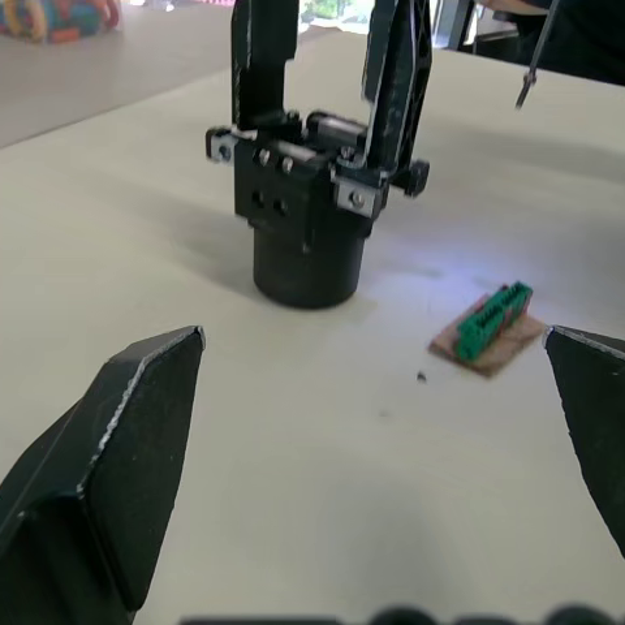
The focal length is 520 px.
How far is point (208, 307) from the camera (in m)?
0.203
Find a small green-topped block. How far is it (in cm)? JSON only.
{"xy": [508, 305], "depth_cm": 21.1}
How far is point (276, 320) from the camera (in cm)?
20.2
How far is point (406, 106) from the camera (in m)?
0.162
